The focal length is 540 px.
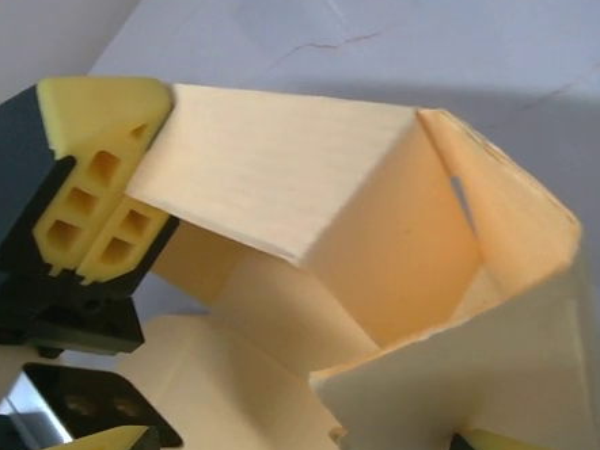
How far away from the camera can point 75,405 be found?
14.6cm

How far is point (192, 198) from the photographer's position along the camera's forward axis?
0.131 meters

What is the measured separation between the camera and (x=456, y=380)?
0.271ft

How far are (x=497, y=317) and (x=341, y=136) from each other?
46mm

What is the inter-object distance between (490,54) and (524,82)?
0.090 ft

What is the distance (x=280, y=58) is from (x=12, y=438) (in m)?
0.288

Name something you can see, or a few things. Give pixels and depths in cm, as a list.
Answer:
- box (475, 386): 8.5 cm

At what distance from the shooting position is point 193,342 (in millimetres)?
267

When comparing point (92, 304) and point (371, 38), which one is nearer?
point (92, 304)

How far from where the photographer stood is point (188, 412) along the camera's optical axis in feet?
0.795

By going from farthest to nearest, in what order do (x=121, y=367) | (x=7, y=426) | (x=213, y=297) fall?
(x=121, y=367) > (x=213, y=297) > (x=7, y=426)

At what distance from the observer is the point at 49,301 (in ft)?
0.553

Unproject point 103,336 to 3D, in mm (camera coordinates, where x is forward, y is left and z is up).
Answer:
(195, 73, -42)

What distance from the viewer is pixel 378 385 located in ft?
0.264

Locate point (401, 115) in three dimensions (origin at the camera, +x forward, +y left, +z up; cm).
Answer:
(9.6, -1.8, 1.9)

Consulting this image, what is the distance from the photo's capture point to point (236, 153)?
0.126m

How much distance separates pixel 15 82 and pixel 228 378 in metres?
0.591
